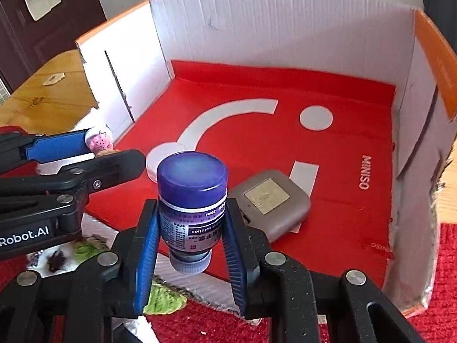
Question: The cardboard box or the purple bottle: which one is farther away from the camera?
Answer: Of the two, the cardboard box and the purple bottle, the farther is the cardboard box.

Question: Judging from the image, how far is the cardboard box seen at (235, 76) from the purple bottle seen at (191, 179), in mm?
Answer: A straight line from the cardboard box seen at (235, 76) to the purple bottle seen at (191, 179) would be 220 millimeters long.

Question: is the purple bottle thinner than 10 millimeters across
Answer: Nope

